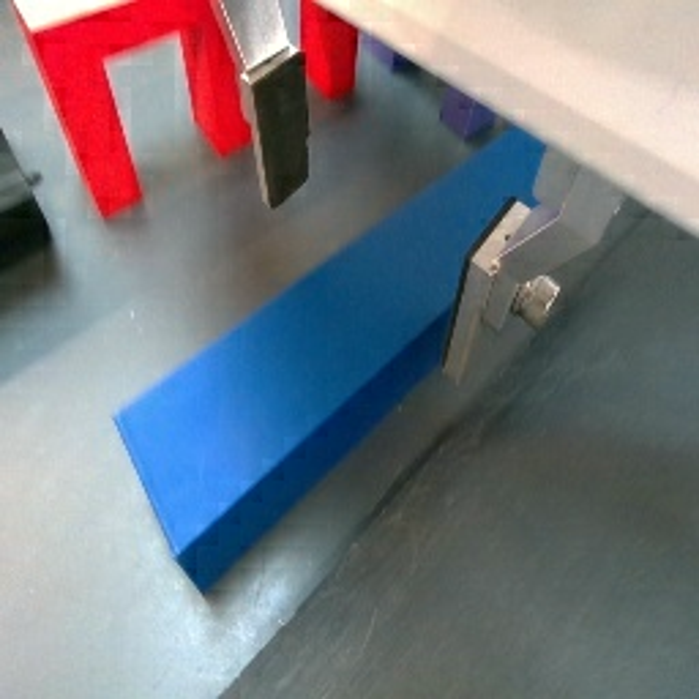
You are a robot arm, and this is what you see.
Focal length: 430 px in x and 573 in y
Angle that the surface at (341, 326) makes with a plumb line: 90 degrees
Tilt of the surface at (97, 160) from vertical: 1 degree
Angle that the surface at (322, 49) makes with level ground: 87 degrees
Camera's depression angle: 56 degrees
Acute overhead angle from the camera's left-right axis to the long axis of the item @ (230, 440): 40 degrees
